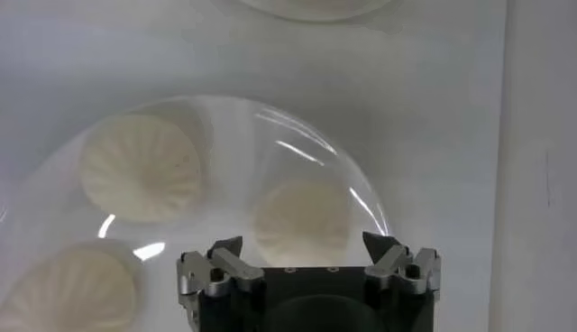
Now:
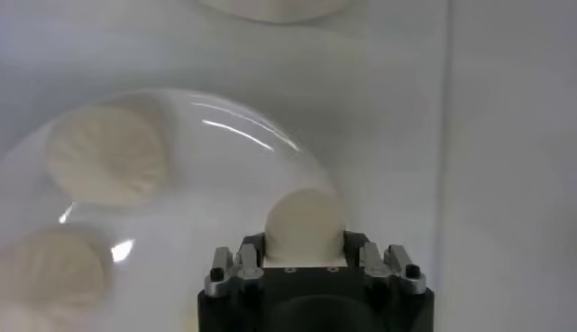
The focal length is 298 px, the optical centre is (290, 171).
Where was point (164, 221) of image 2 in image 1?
[199, 237]
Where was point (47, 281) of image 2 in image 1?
[80, 299]
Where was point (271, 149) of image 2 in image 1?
[314, 159]
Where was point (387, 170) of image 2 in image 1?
[436, 179]
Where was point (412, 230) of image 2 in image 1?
[465, 246]
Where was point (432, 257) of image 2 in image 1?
[487, 276]
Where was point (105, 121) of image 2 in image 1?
[138, 131]
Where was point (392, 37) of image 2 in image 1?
[441, 33]
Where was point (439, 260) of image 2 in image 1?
[495, 279]
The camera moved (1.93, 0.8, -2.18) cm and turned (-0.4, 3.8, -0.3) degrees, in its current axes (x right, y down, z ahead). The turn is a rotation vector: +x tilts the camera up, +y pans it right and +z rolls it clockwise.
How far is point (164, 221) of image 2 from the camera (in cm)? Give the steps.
Match in image 1: (199, 237)
Lens distortion: small
Without the rotation = (199, 237) rotated by (0.4, -3.8, 0.3) degrees = (177, 236)
Parallax in y = 236 - 221 = 15 px
Pixels from centre = 236 - 171 = 65 px
Depth = (focal length * move down - pixels from centre * move ahead) / parallax = (298 * 0.8 - 65 * (-2.18)) / 15 = (238.4 - (-141.7)) / 15 = 380.1 / 15 = 25.3 cm
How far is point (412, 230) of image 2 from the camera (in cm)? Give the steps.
Match in image 1: (465, 246)
Lens distortion: small
Without the rotation = (465, 246) rotated by (0.4, -3.8, 0.3) degrees = (439, 242)
Parallax in x = 439 - 412 = 27 px
Pixels from centre = 439 - 290 = 149 px
Depth = (focal length * move right - pixels from centre * move ahead) / parallax = (298 * 1.93 - 149 * (-2.18)) / 27 = (575.14 - (-324.82)) / 27 = 899.96 / 27 = 33.3 cm
